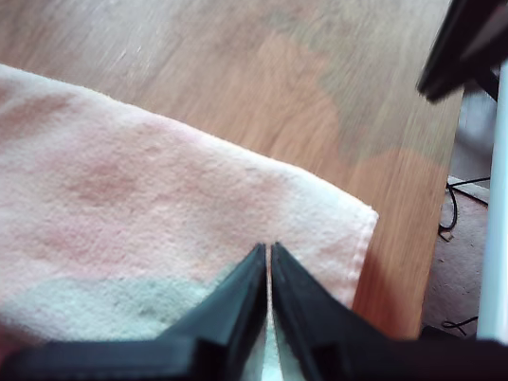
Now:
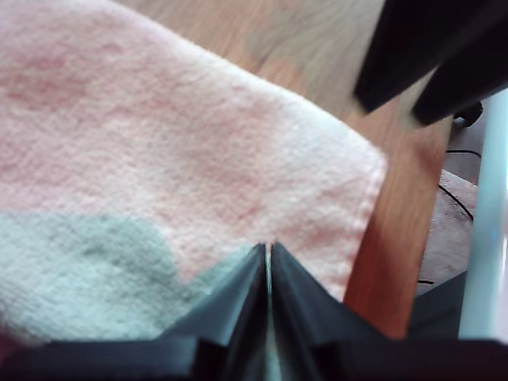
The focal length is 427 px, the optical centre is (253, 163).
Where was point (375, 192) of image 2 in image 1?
[365, 246]
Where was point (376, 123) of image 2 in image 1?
[377, 179]
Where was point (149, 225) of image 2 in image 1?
[186, 288]
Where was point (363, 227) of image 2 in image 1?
[357, 277]
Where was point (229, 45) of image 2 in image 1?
[246, 128]
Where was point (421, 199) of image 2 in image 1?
[421, 244]
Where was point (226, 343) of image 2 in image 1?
on the gripper
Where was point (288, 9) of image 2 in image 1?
[294, 90]
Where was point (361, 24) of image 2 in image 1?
[360, 93]
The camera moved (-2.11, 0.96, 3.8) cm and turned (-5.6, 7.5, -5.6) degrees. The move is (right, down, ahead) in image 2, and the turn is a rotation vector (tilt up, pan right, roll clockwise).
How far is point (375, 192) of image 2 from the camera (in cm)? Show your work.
In image 1: (365, 246)
Lens distortion: small
With the camera's turn undone = (365, 246) rotated by (5.6, -7.5, 5.6) degrees = (300, 209)
Shift in x = 300 - 375 = -75 px
Pixels from centre = 300 - 253 = 47 px
Depth = (focal length * move right - pixels from centre * move ahead) / shift = (427 * (-2.11) - 47 * 3.8) / (-75) = (-900.97 - 178.6) / (-75) = -1079.57 / (-75) = 14.4 cm
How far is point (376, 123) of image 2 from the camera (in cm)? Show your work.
In image 1: (377, 179)
Lens distortion: small
With the camera's turn undone = (377, 179) rotated by (5.6, -7.5, 5.6) degrees = (318, 146)
Shift in x = 318 - 376 = -58 px
Pixels from centre = 318 - 253 = 65 px
Depth = (focal length * move right - pixels from centre * move ahead) / shift = (427 * (-2.11) - 65 * 3.8) / (-58) = (-900.97 - 247) / (-58) = -1147.97 / (-58) = 19.8 cm
